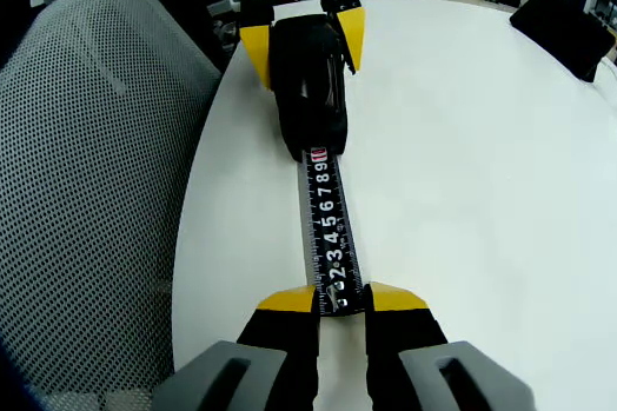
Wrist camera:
* **the tape measure est. width:** 2.3 cm
